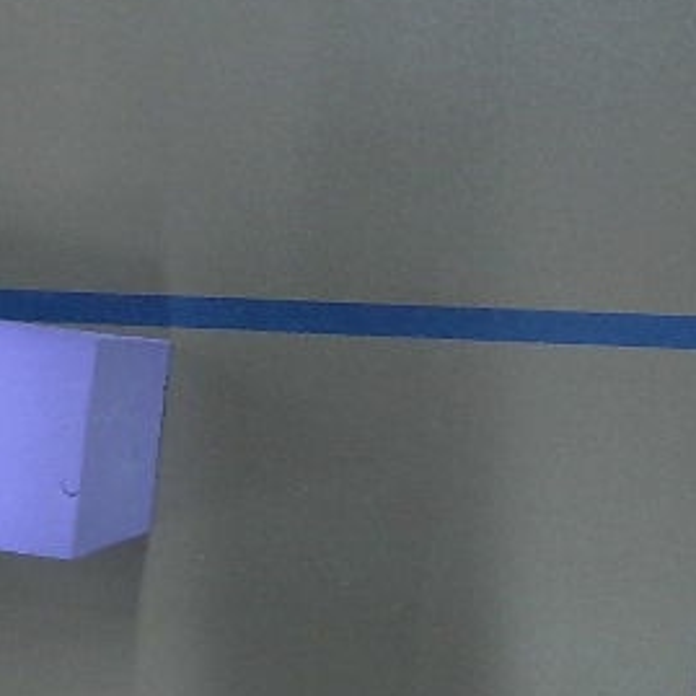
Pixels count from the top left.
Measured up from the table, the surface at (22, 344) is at 6 cm.
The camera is 37 cm above the table.
